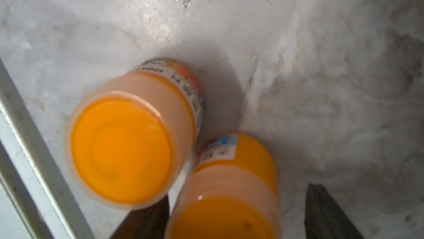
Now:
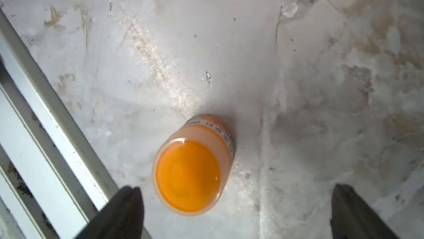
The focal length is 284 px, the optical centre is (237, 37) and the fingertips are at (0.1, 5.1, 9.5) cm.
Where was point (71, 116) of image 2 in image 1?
out of view
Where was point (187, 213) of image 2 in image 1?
[113, 199]
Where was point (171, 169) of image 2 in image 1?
[99, 134]
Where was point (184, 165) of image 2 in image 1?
[119, 134]
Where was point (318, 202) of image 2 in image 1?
[302, 201]
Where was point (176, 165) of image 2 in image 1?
[108, 130]
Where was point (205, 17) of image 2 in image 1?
out of view
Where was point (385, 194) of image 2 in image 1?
[394, 211]
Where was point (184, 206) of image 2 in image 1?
[107, 192]
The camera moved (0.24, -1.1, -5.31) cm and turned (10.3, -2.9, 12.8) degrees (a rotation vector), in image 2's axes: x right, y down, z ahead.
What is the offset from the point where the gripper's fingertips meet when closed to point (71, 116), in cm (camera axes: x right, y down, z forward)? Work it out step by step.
Same point in image 1: out of view, so can't triangulate
Depth by eye ≈ 17.0 cm
Right of the camera ≈ -9.9 cm
Down from the camera ≈ 4.4 cm
From the fingertips = (right, down, depth) - fingertips = (-9.9, 4.4, 17.0) - (0.1, 5.1, 9.5) = (-10.0, -0.7, 7.5) cm
Between the fingers? no
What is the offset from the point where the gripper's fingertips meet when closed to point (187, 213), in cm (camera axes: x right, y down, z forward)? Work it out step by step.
Same point in image 1: (113, 199)
Lens distortion: small
Without the rotation = (113, 199) rotated by (-10.3, 2.9, -12.8) degrees = (163, 297)
Shift in y = 297 - 213 = 84 px
Pixels from centre = 297 - 37 = 260 px
Depth = (focal length × move down - pixels from centre × move ahead) / shift = (284 × (-1.1) - 260 × (-5.31)) / 84 = (-312.4 - (-1380.6)) / 84 = 1068.2 / 84 = 12.7 cm
Right of the camera ≈ -2.2 cm
Down from the camera ≈ 7.3 cm
From the fingertips = (right, down, depth) - fingertips = (-2.2, 7.3, 12.7) - (0.1, 5.1, 9.5) = (-2.3, 2.2, 3.2) cm
Between the fingers? no
